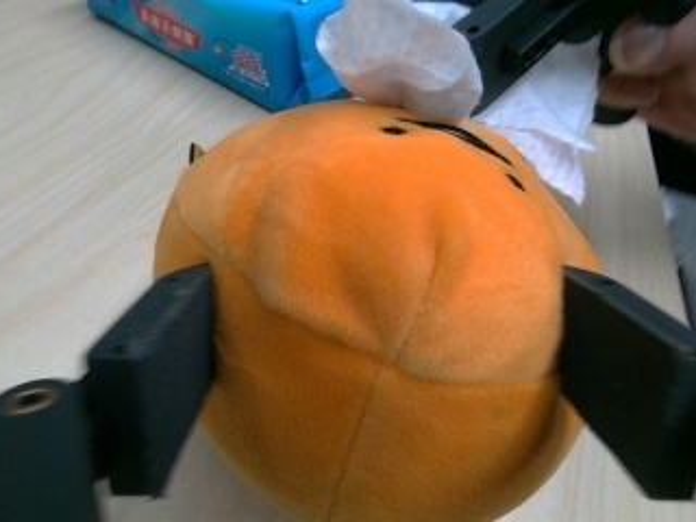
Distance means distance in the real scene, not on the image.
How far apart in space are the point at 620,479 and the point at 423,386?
14.4cm

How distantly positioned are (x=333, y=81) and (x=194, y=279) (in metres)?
0.238

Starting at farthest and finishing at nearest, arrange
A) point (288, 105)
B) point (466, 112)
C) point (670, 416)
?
point (288, 105)
point (466, 112)
point (670, 416)

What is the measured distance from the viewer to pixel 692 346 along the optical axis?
0.210 ft

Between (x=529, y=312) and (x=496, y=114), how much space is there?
7.0cm

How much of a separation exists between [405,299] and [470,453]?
28 millimetres

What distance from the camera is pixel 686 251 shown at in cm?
141.3

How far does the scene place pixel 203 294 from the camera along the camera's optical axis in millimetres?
80

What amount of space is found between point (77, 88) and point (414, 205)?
0.281m

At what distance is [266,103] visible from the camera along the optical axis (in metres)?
0.291

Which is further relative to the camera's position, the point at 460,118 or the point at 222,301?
the point at 460,118

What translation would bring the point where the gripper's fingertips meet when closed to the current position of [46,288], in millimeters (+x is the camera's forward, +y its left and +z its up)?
(68, 126, -3)

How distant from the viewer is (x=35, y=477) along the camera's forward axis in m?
0.046

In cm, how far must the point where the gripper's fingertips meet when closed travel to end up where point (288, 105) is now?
20.5

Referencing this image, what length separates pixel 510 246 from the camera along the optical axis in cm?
7.9

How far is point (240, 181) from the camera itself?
0.282 feet

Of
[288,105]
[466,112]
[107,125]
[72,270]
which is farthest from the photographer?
[288,105]

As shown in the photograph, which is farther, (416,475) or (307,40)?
(307,40)

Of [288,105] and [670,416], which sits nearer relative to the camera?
[670,416]

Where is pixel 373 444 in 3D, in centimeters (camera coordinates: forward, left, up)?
(7.6, -0.4, -2.9)

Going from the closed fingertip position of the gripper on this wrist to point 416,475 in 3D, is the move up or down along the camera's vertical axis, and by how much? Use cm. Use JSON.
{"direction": "down", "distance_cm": 2.7}

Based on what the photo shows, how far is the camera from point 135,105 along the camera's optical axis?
0.902 ft

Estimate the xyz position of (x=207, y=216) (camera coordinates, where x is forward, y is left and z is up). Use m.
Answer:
(0.087, 0.026, 0.008)

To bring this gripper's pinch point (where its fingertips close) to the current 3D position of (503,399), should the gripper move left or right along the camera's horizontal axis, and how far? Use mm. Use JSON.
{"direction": "right", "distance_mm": 18}

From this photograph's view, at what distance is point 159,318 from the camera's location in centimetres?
6.7

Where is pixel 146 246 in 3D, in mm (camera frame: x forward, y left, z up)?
(205, 88, 6)
